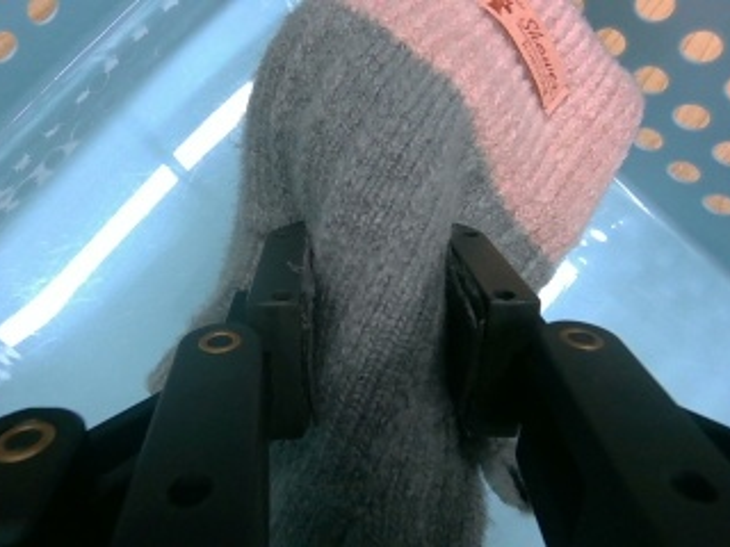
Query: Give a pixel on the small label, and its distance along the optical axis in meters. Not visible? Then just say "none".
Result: (532, 55), 0.107m
